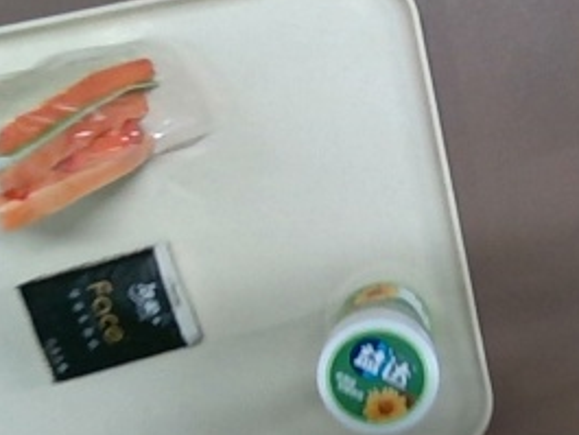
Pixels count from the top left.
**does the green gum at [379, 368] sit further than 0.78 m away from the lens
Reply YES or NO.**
NO

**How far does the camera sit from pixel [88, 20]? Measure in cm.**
45.2 cm

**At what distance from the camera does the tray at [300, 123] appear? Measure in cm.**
44.4 cm

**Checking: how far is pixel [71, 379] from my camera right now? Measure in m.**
0.456 m

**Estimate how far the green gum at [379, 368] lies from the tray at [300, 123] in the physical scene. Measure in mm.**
140 mm

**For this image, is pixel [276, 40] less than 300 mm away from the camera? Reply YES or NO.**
NO

